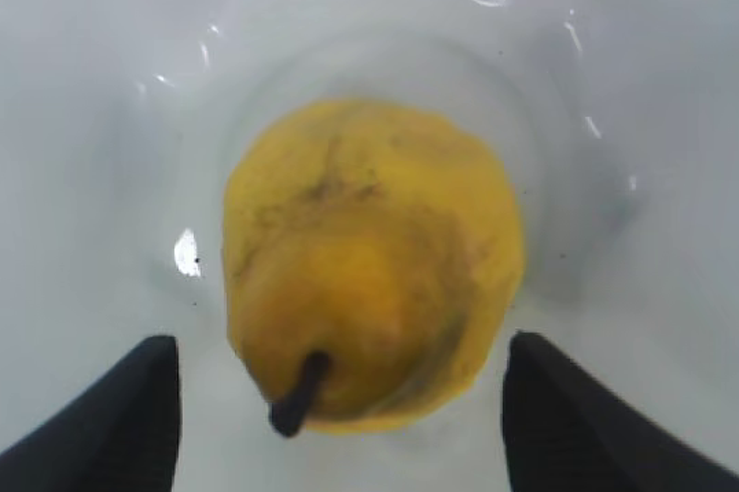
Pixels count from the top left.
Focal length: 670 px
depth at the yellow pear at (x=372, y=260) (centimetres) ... 10.5
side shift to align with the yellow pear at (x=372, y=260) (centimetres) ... right: 0.5
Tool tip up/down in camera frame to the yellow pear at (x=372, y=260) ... up
